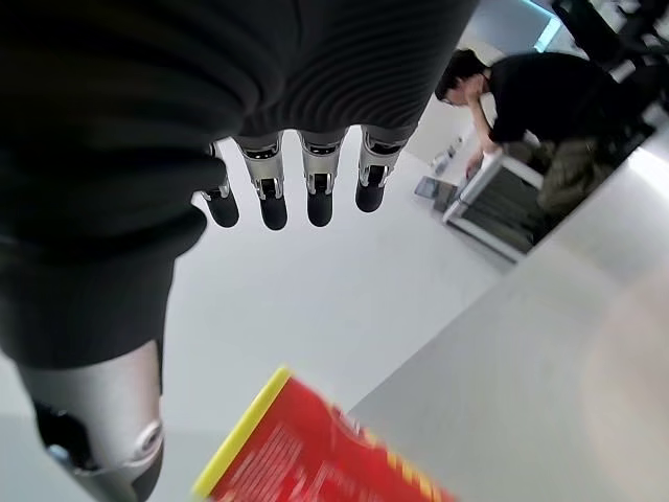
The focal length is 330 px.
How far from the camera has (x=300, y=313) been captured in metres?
0.746

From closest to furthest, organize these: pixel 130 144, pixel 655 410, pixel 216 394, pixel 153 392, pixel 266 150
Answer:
pixel 130 144
pixel 153 392
pixel 266 150
pixel 655 410
pixel 216 394

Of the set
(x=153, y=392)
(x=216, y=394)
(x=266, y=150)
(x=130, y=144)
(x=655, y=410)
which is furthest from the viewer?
(x=216, y=394)

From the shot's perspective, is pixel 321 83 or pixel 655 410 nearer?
pixel 321 83

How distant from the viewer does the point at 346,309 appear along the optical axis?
779mm

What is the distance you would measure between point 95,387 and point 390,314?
77.8 centimetres

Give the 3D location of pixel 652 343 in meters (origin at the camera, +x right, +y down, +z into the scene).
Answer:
(0.276, 0.063, 0.269)

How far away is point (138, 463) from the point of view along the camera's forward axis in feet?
0.228

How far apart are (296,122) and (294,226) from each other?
2.548 feet

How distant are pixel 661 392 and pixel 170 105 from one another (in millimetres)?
348

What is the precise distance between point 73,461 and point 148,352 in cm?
2.4

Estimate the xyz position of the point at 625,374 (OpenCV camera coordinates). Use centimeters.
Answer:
(25.3, 8.9, 27.0)

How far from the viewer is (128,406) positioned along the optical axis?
0.063 metres

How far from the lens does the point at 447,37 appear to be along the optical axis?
6.4 centimetres

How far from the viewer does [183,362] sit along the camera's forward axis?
639 mm

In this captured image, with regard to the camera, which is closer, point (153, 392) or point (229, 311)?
point (153, 392)

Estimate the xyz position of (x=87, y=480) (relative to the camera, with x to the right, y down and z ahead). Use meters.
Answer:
(-0.046, 0.042, 0.065)

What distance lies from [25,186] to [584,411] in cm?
36.6

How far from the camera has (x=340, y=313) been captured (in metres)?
0.770

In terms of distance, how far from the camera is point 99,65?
39mm

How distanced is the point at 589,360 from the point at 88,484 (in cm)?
37.9

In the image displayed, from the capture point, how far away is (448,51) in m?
0.069
